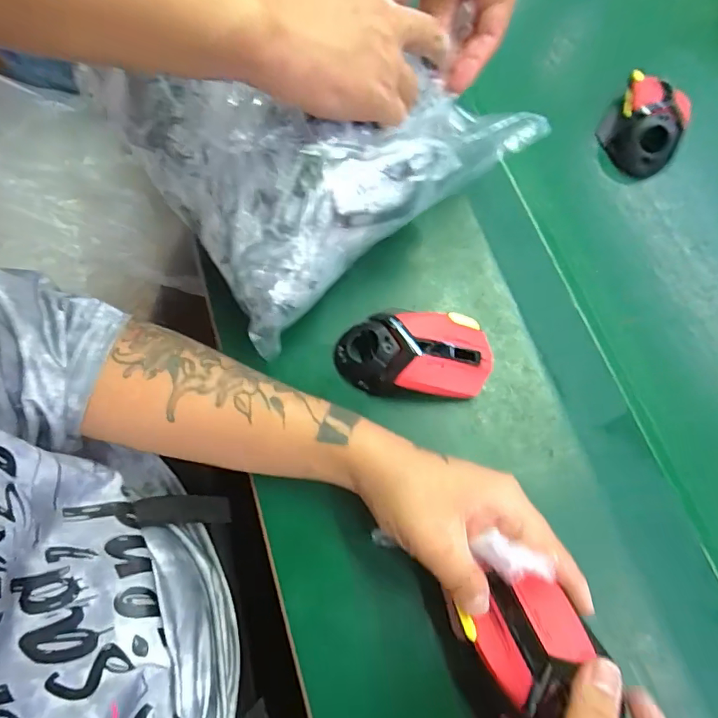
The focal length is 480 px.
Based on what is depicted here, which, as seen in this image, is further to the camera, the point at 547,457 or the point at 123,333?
the point at 547,457

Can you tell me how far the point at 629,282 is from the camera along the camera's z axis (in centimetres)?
42.5

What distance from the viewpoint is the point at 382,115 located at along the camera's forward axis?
31.5 cm

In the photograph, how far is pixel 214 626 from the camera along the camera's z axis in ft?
1.25

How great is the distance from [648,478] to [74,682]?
39.6 cm

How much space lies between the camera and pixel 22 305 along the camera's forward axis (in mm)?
287

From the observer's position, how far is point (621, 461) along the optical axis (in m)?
0.37

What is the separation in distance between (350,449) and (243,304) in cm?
14.2

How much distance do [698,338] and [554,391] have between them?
146 mm

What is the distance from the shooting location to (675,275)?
0.43 metres

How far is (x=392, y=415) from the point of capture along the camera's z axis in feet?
1.27

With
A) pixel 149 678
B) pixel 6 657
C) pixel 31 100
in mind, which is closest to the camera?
pixel 6 657

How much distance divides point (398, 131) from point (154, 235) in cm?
37.0

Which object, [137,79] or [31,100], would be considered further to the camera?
[31,100]

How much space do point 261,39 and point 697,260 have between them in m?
0.41

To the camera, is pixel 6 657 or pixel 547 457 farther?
pixel 547 457

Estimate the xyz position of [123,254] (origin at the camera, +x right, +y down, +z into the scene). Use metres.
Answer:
(-0.283, -0.126, 0.580)

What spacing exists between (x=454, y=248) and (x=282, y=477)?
0.798ft

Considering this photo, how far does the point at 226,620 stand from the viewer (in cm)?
40.1

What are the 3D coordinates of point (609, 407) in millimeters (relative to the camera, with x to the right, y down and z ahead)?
(196, 38, 377)

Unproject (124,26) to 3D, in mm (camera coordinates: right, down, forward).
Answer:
(-109, -155, 224)

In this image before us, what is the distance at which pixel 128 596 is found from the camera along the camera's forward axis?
1.020 feet

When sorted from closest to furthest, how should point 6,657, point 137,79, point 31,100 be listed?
point 6,657
point 137,79
point 31,100
